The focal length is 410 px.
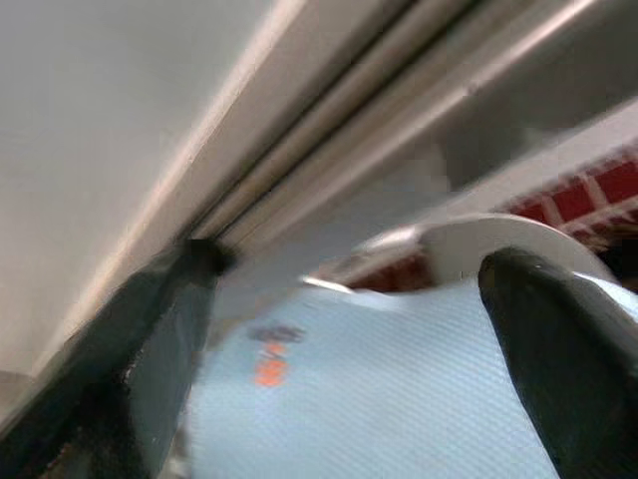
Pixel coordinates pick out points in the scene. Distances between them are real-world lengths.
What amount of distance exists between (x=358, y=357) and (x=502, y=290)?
29.1 cm

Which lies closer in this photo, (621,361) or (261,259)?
(621,361)

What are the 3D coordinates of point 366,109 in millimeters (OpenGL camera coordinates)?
(8, 21, -69)

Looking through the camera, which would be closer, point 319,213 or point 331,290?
point 319,213

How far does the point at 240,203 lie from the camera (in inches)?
3.50

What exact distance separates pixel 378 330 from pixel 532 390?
298mm

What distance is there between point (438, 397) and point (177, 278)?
12.32 inches

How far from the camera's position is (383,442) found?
12.95 inches

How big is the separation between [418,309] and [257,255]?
306 mm

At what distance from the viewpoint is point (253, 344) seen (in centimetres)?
39.5

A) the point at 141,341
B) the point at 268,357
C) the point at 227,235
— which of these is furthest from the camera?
the point at 268,357

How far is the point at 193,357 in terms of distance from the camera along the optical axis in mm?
82

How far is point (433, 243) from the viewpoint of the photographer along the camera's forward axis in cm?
49.7

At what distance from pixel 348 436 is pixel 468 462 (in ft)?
0.309

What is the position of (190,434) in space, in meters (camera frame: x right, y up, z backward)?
(-0.116, -0.185, -0.369)

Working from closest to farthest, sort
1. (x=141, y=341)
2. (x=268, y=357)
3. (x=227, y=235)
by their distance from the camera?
(x=141, y=341), (x=227, y=235), (x=268, y=357)

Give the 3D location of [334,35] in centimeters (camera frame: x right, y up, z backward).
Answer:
(0.3, 3.3, -6.9)

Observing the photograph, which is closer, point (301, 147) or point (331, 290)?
point (301, 147)

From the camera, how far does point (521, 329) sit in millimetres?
85

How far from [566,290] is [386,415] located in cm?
30.0

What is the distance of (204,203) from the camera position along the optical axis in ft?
0.327

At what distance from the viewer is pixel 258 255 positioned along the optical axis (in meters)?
0.095

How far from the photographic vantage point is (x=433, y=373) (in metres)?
0.341
